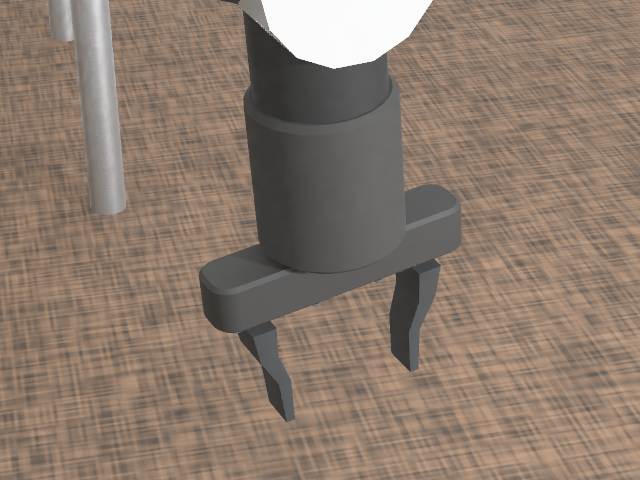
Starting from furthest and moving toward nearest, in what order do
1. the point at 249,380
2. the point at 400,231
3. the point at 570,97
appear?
the point at 570,97 > the point at 249,380 > the point at 400,231

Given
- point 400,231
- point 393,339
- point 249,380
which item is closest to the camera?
point 400,231

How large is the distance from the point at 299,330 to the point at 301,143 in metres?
0.40

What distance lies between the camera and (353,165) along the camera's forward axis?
0.69 m

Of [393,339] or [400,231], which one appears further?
[393,339]

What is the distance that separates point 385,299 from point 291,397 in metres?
0.34

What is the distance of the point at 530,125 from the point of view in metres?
1.36

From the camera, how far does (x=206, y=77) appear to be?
147.0cm

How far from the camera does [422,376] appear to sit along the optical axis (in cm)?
102.3

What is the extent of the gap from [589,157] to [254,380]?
16.37 inches

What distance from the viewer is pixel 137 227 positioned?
1.21m

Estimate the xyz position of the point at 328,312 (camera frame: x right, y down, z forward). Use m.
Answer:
(0.006, 0.050, 1.096)

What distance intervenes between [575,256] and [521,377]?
16.8 cm

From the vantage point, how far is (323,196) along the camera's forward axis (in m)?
0.70

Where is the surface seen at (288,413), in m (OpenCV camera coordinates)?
(-0.015, 0.085, 0.783)

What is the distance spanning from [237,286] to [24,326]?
40.0 cm

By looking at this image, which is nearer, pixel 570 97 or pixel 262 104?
pixel 262 104

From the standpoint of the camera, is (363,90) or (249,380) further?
(249,380)

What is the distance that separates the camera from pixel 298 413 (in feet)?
3.25

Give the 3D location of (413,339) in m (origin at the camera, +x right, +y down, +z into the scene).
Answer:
(0.047, 0.050, 0.800)

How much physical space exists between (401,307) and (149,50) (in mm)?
789

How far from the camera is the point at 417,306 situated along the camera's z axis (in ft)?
2.59

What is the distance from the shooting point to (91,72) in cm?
117.5
